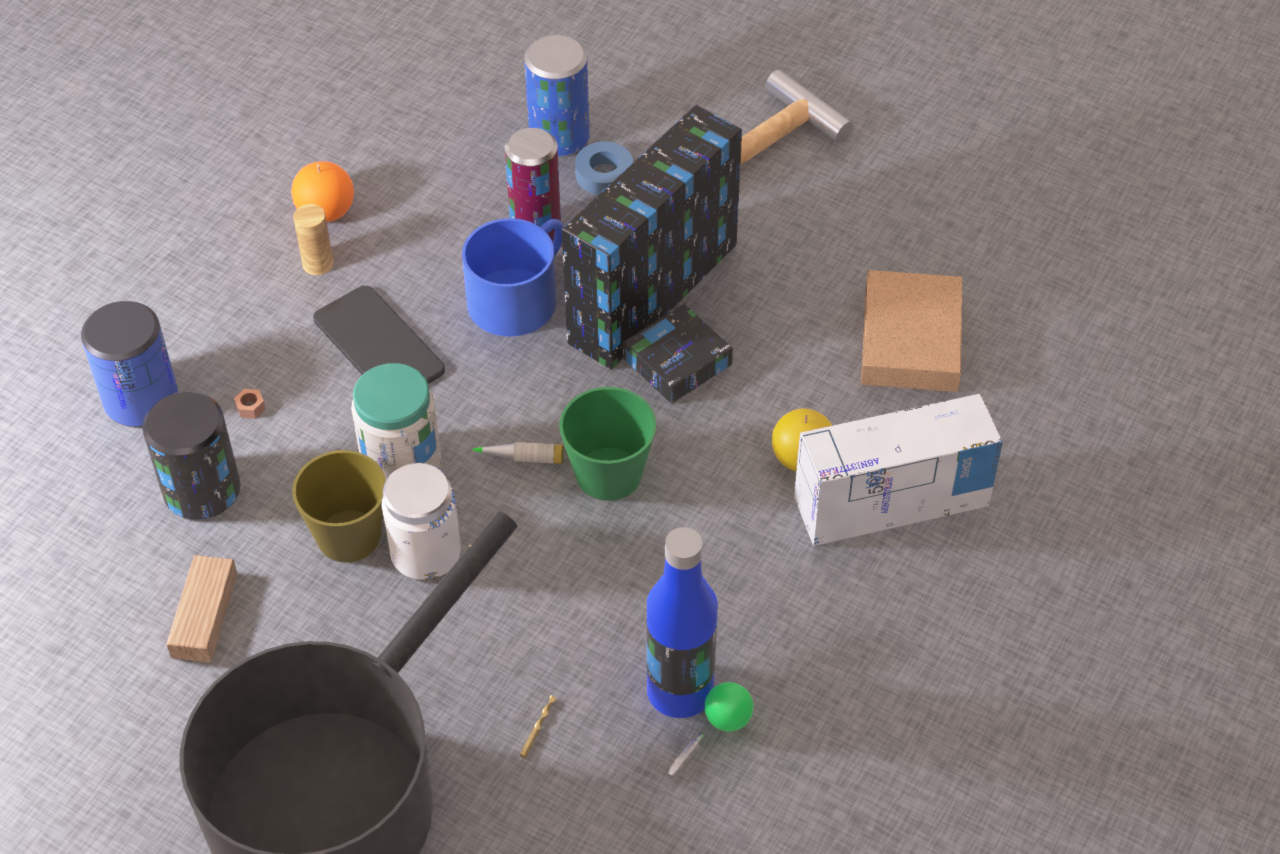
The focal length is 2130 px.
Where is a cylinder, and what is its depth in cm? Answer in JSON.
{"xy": [313, 239], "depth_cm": 216.2}
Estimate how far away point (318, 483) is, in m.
1.981
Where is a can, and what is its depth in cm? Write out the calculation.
Position in the image: (128, 360)
Opposite edges: (93, 375), (167, 351)
Apparent size = sqrt((167 - 93)^2 + (375 - 351)^2) = 78 px
True size ≈ 7.2 cm
Distance = focal length * true size / apparent size = 2130 * 7.2 / 78 = 196.6 cm
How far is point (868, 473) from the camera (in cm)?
192.6
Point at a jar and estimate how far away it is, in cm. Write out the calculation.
Position in the image: (421, 521)
Opposite edges: (386, 527), (456, 515)
Apparent size = sqrt((456 - 386)^2 + (527 - 515)^2) = 71 px
True size ≈ 6.3 cm
Distance = focal length * true size / apparent size = 2130 * 6.3 / 71 = 189.0 cm
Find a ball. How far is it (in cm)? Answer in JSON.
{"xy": [729, 706], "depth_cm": 184.7}
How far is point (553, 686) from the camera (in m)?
1.906
